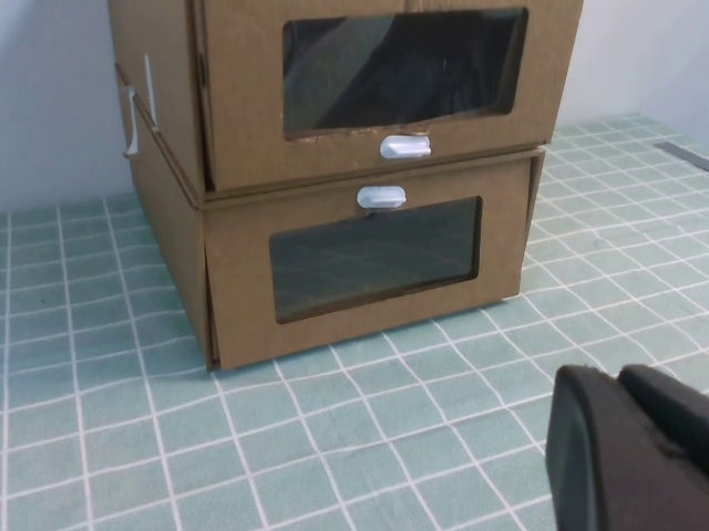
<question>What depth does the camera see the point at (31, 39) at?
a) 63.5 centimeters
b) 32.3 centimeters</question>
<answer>a</answer>
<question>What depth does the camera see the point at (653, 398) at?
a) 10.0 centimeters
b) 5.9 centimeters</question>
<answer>a</answer>
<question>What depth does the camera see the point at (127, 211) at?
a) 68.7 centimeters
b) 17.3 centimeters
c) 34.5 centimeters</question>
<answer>a</answer>
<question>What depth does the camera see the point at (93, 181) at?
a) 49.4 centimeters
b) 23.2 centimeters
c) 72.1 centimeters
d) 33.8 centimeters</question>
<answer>c</answer>
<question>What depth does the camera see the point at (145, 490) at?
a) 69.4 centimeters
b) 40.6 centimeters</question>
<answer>b</answer>
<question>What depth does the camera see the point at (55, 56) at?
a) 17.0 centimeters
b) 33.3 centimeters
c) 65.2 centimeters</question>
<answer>c</answer>
